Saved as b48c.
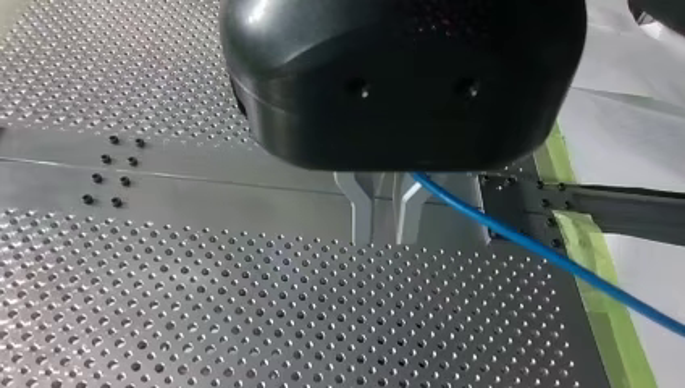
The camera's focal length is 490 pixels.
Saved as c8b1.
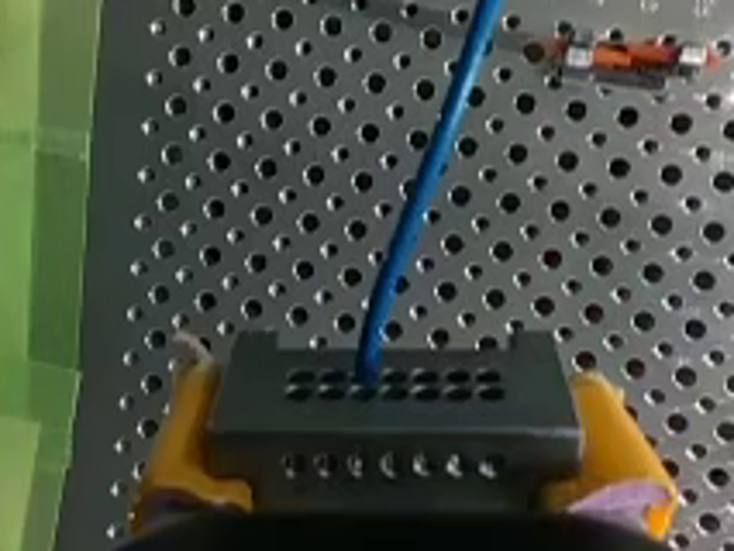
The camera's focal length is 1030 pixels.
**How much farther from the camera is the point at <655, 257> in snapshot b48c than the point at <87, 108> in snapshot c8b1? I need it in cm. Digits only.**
15.6

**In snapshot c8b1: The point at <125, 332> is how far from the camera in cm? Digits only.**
44.7

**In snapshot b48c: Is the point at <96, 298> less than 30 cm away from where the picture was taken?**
No

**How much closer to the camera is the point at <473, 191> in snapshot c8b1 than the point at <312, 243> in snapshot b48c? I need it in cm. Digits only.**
12.0

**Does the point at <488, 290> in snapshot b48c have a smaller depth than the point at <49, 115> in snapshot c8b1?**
No

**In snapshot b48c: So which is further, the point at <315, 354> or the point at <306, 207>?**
point at <306, 207>

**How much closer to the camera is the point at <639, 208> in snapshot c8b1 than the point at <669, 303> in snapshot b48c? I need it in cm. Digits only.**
14.5

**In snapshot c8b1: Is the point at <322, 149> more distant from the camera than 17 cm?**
Yes

